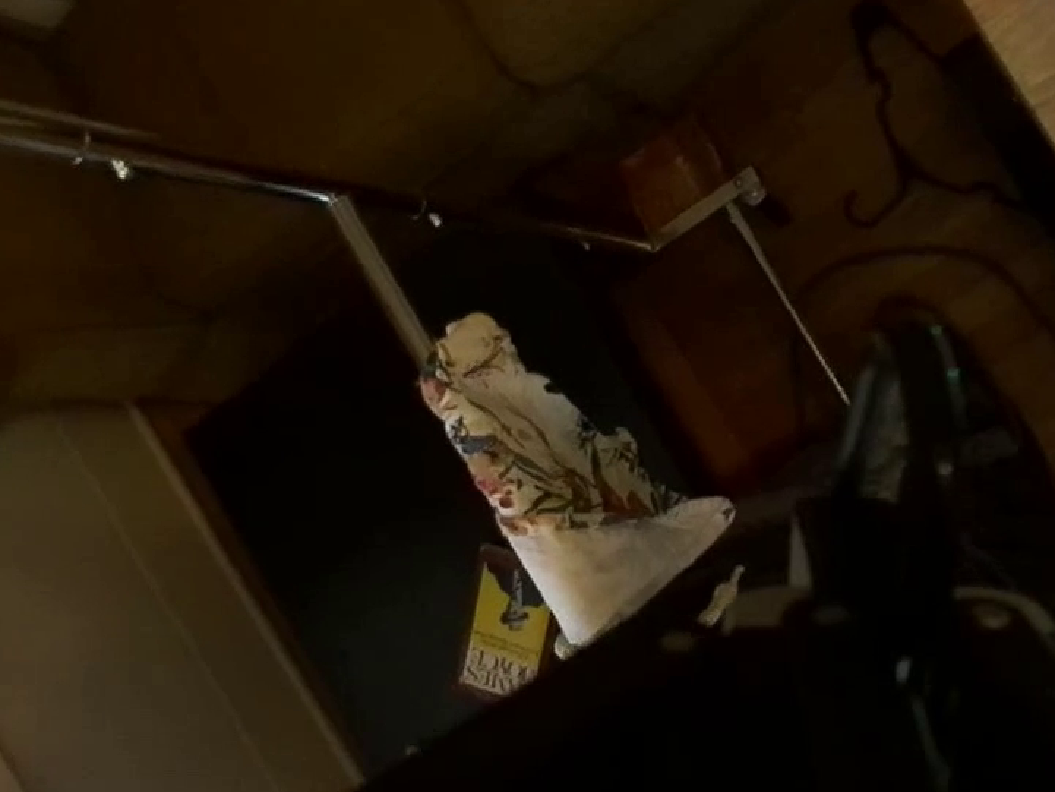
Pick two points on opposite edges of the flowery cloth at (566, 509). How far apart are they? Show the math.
Physical size ~ 24.2 cm
Endpoints: (425, 400), (664, 585)
Size in the image = sqrt((664 - 425)**2 + (585 - 400)**2) = 302 px
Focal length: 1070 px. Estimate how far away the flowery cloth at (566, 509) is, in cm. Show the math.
Depth = focal length * physical size / size in the image = 1070 * 24.2 / 302 = 85.7 cm
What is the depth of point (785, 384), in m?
1.608
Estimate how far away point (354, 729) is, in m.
1.357
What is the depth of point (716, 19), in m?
1.403
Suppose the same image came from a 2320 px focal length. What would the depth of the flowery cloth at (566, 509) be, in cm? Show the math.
Depth = focal length * physical size / size in the image = 2320 * 24.2 / 302 = 185.9 cm
